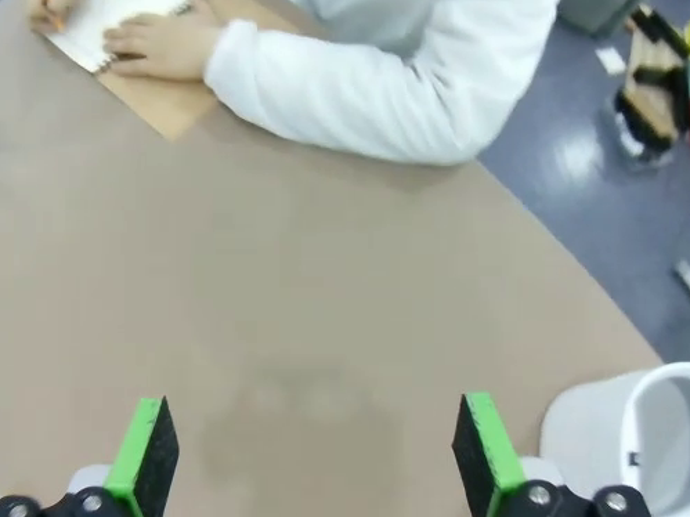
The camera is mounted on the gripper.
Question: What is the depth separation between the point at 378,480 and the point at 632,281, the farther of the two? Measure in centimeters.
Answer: 109.4 centimetres.

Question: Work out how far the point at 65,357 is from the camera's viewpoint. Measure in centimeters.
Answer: 41.2 centimetres.

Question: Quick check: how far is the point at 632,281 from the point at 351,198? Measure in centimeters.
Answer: 140.4 centimetres.

